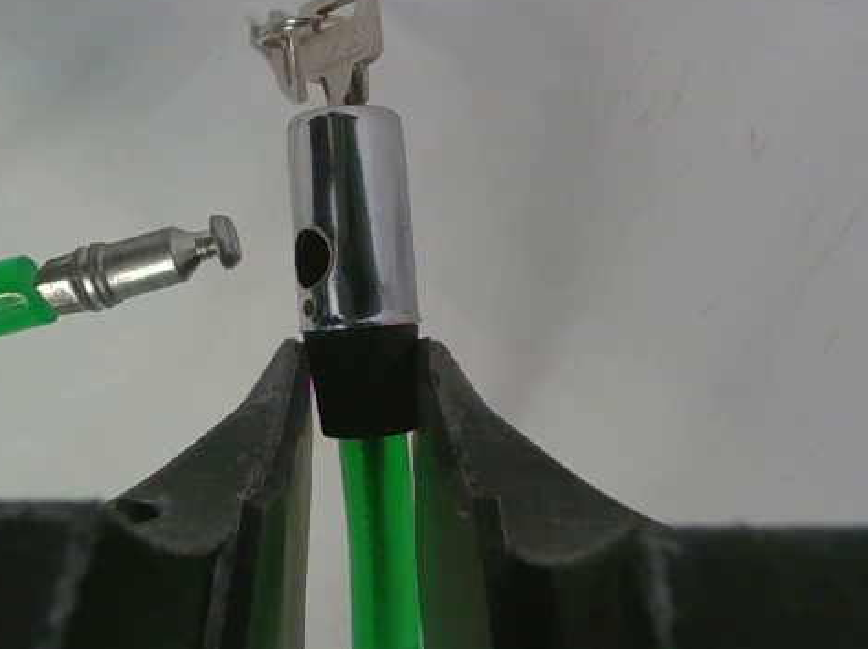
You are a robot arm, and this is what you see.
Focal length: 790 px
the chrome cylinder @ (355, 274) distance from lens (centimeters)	13.7
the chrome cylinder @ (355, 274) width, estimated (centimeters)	2.1
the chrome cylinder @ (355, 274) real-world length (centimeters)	3.8
